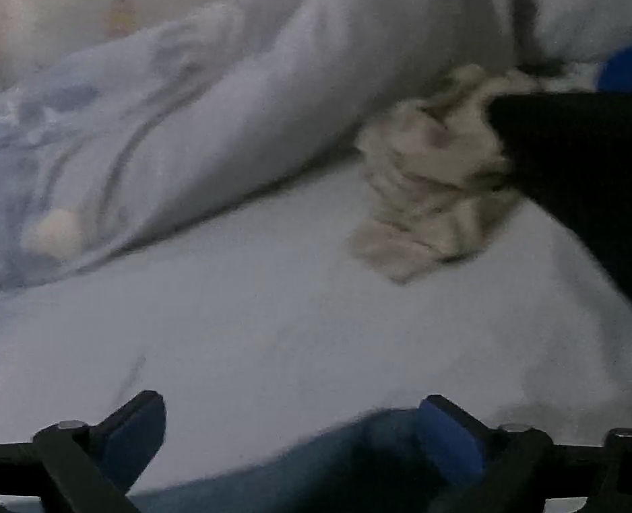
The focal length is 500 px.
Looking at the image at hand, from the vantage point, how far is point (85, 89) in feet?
2.516

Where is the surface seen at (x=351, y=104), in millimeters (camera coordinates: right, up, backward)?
(39, 166, -535)

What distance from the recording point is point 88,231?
1.982 ft

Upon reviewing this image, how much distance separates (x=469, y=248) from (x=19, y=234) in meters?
0.609

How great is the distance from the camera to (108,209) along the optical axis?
59.4cm

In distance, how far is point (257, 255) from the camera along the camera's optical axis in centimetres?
46.8

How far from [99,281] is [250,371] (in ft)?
1.094

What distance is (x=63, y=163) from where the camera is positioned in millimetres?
642

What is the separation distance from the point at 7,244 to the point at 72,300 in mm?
202

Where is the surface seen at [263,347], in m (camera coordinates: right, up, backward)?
(-0.035, -0.062, -0.340)

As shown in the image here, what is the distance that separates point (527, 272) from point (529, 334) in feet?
0.197

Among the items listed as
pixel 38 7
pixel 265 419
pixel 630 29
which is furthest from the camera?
pixel 38 7

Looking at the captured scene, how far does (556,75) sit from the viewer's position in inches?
22.61

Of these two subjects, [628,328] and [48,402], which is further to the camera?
[48,402]

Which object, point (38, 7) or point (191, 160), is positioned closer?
point (191, 160)

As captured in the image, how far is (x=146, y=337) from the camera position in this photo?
1.341 feet

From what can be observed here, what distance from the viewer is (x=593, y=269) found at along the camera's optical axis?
281 millimetres

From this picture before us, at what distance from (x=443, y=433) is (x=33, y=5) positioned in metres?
1.366

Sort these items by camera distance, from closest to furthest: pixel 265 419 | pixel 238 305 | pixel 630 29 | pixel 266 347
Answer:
pixel 265 419, pixel 266 347, pixel 238 305, pixel 630 29

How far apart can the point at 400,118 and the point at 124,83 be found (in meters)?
0.509

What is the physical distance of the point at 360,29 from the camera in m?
0.507

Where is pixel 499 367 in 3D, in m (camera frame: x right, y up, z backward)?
(0.096, -0.057, -0.249)
